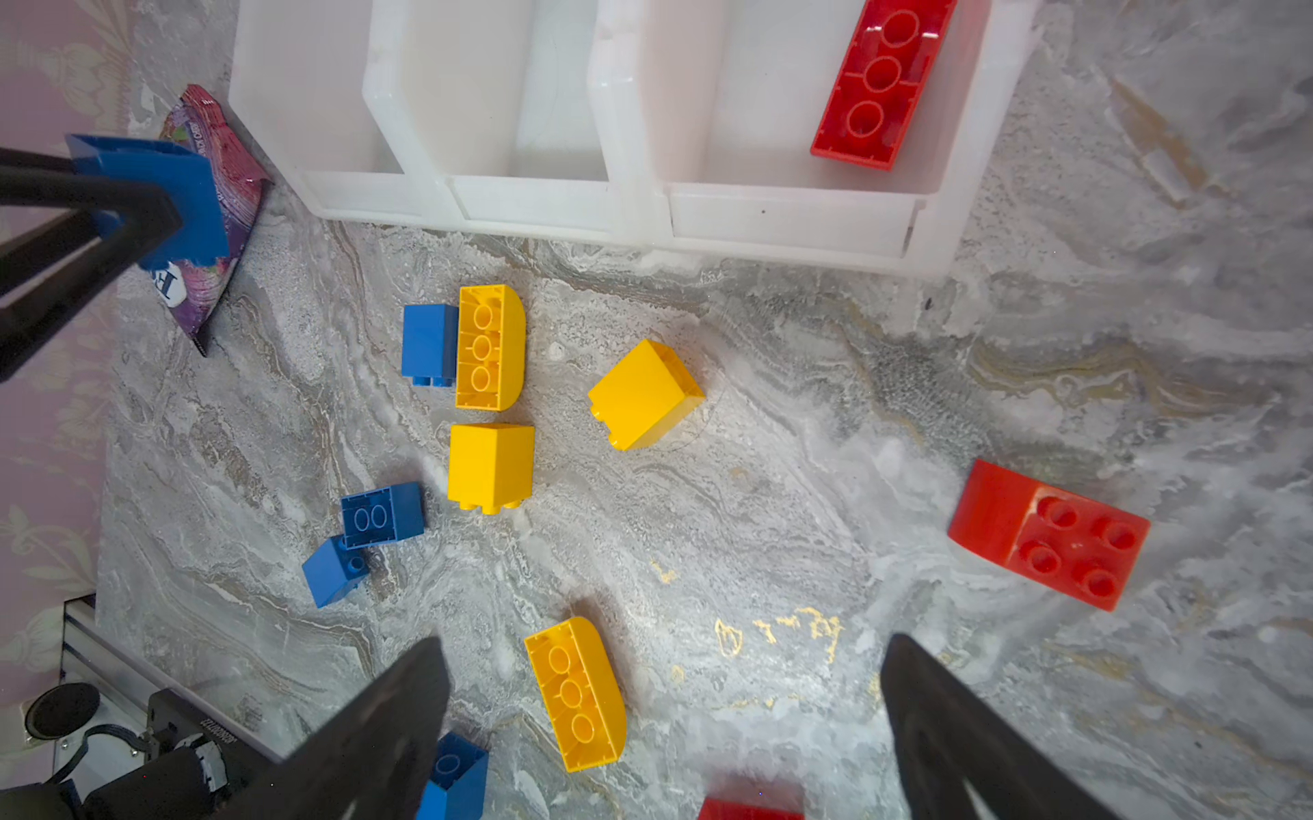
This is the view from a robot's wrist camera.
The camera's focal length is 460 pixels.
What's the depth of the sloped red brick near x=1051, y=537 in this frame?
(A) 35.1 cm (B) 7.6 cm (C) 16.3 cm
C
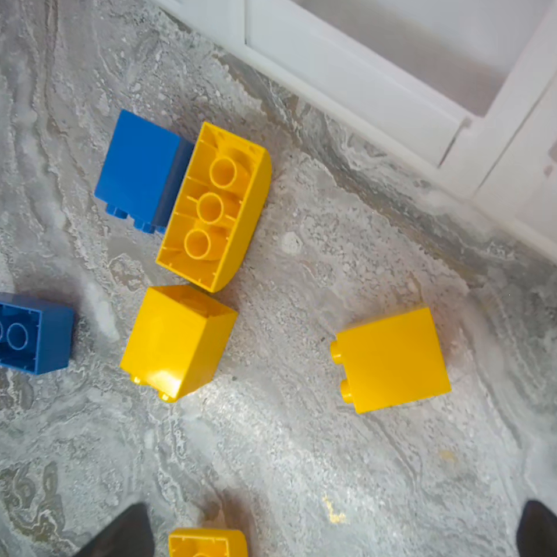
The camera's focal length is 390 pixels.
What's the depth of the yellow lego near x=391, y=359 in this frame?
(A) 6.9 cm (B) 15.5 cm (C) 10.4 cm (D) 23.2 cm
B
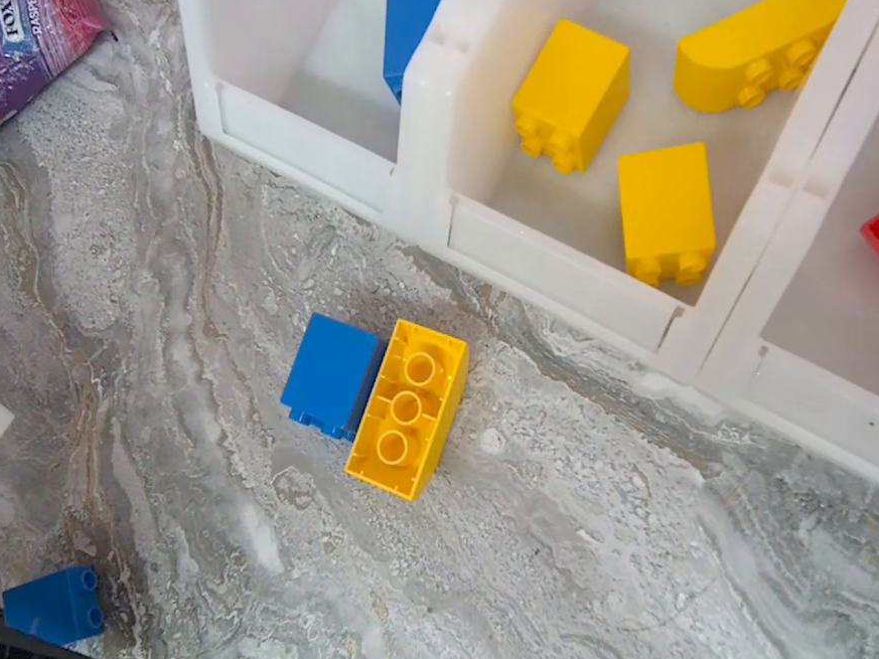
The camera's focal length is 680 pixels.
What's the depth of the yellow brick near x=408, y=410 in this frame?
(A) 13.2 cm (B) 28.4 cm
B
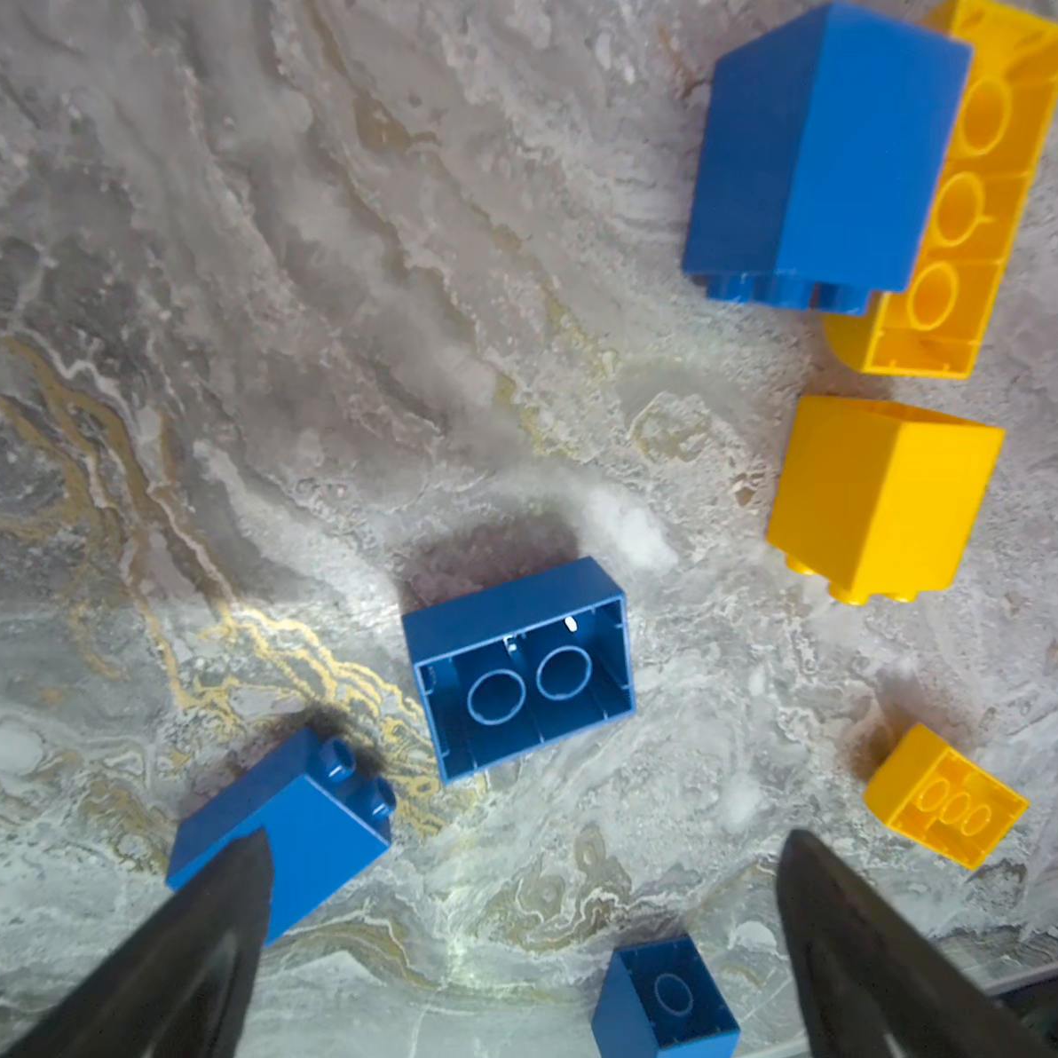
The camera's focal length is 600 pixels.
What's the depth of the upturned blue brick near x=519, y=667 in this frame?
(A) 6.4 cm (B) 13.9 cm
B
